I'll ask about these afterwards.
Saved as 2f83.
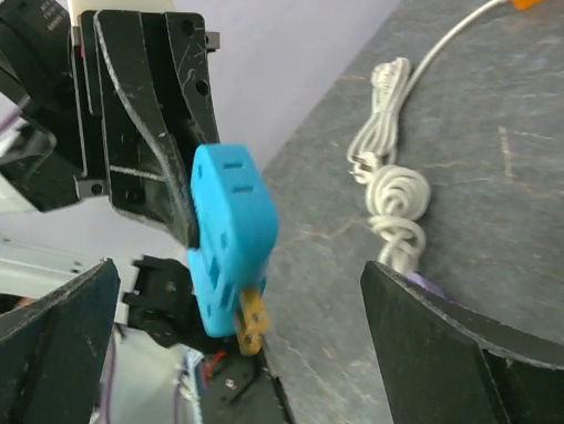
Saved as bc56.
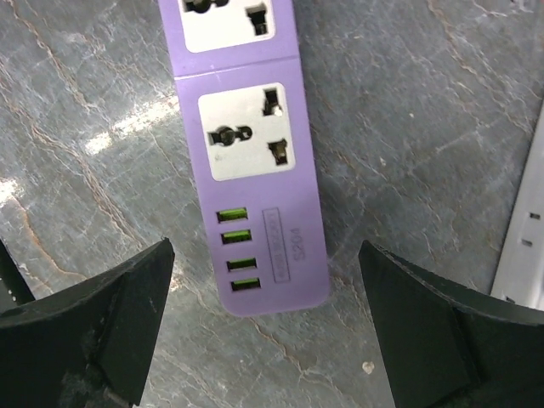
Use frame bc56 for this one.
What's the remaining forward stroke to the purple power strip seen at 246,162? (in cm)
Measured along the approach axis, the fingertips are short of the purple power strip seen at 246,162 by 1.7cm.
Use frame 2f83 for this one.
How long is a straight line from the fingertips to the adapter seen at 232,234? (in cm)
Measured from the fingertips, the adapter seen at 232,234 is 2.2cm away.
